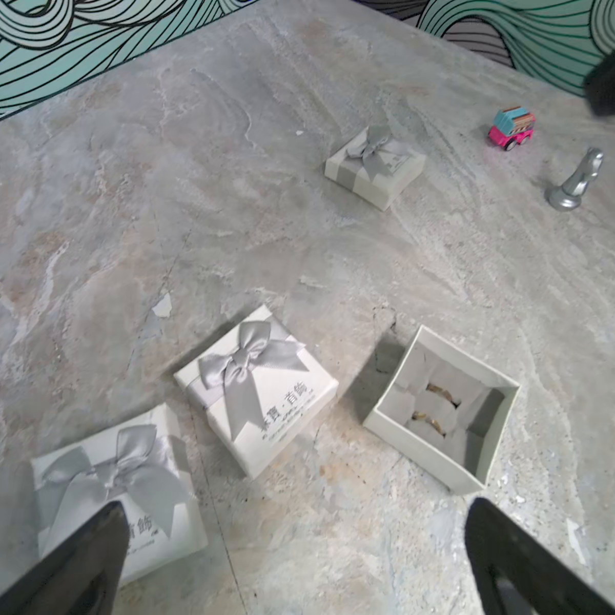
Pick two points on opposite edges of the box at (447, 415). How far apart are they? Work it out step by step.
Actual size: about 7.7 cm
Edges: (418, 463), (480, 361)
Size in pixels = sqrt((480 - 418)^2 + (463 - 361)^2) = 119 px
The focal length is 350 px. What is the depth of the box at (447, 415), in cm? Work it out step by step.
Depth = focal length * actual size / size in pixels = 350 * 7.7 / 119 = 22.6 cm
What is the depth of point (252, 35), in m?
0.510
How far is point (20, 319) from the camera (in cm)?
26.9
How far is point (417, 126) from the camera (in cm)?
41.6
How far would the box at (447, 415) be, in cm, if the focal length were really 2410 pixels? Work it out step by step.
Depth = focal length * actual size / size in pixels = 2410 * 7.7 / 119 = 155.9 cm
